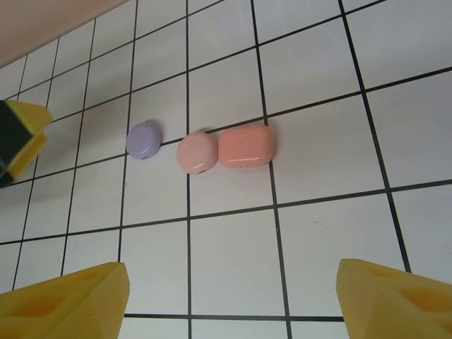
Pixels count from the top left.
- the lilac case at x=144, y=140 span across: 5.0 centimeters
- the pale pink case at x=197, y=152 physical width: 4.8 centimeters
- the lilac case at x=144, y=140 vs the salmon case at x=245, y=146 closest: the salmon case
